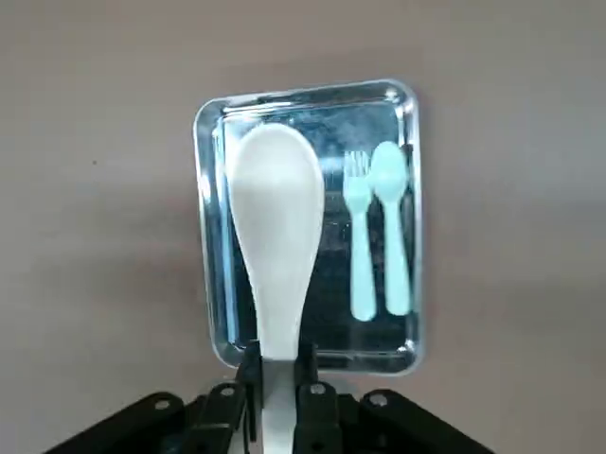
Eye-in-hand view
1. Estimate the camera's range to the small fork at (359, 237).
339 millimetres
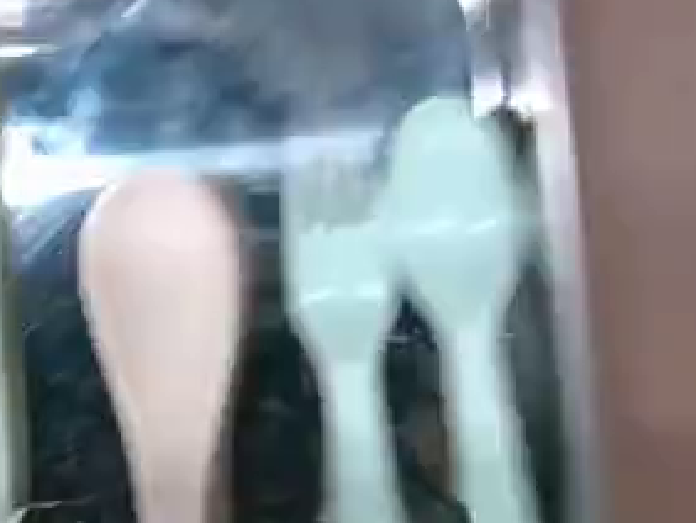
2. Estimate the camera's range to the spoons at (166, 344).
233 millimetres
